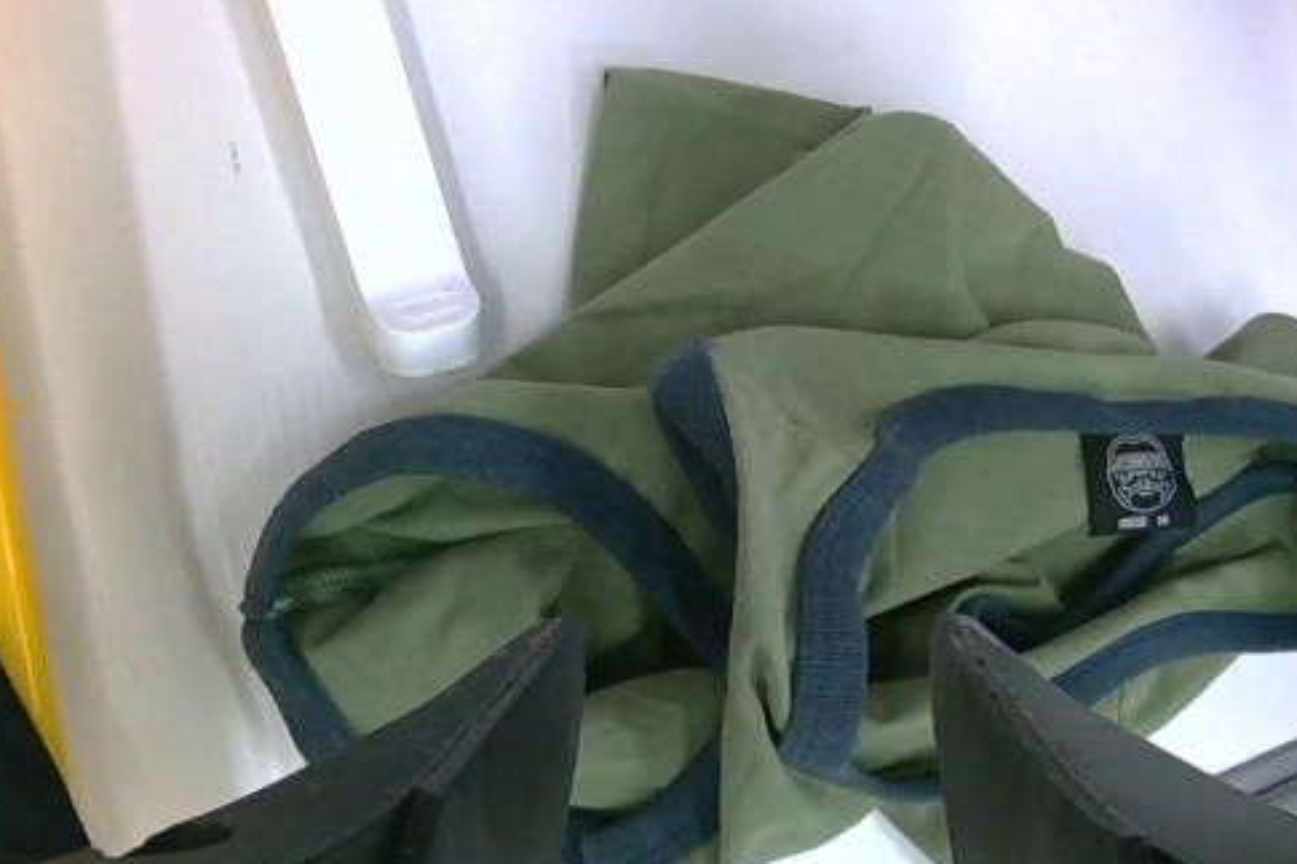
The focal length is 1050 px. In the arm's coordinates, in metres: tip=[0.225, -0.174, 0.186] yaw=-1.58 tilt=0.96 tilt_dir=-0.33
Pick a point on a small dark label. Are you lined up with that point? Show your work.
Small dark label: at (1135, 472)
Where the gripper would land if lowered vertically: (551, 592)
Offset right in the picture ≈ 0.180 m
Offset up in the picture ≈ 0.034 m
Picture right, in the arm's axes = (cos(yaw), sin(yaw)) = (cos(-1.58), sin(-1.58)) = (-0.009, -1.000)
Picture up, in the arm's axes = (-sin(yaw), cos(yaw)) = (1.000, -0.009)
Move = offset right × picture right + offset up × picture up = 0.180 × (-0.009, -1.000) + 0.034 × (1.000, -0.009) = (0.032, -0.180) m
New position = tip + move = (0.225, -0.174) + (0.032, -0.180) = (0.257, -0.354) m
Length of the move = √(0.032² + (-0.180)²) = 0.183 m
Lined up (within 0.02 m)? 0.183 ≥ 0.02, so no
